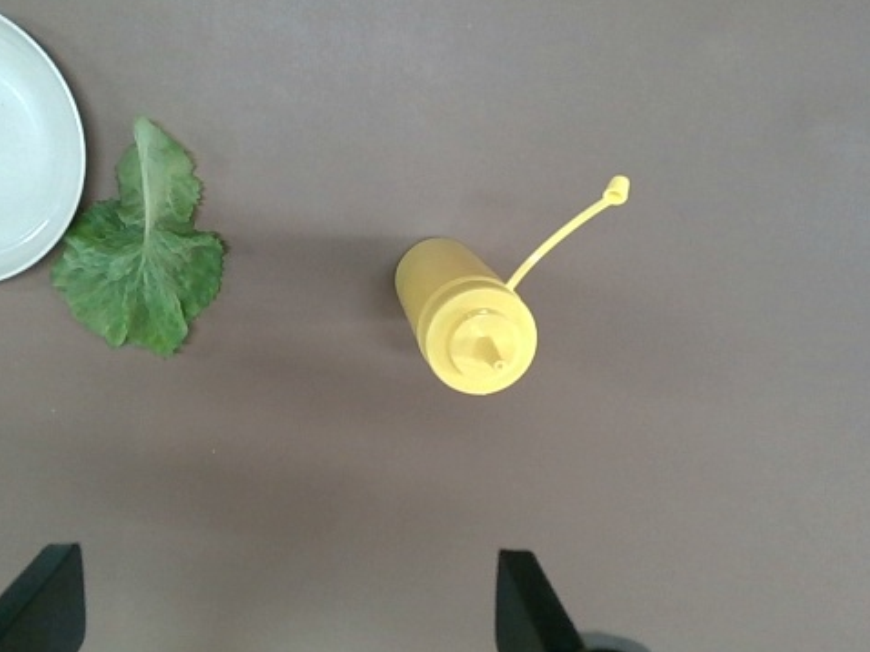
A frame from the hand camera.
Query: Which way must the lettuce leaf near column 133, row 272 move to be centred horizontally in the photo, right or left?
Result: right
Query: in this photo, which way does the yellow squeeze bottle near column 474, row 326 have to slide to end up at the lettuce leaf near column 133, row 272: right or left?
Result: left
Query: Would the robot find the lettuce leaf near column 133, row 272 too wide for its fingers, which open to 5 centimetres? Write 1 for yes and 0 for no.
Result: 1
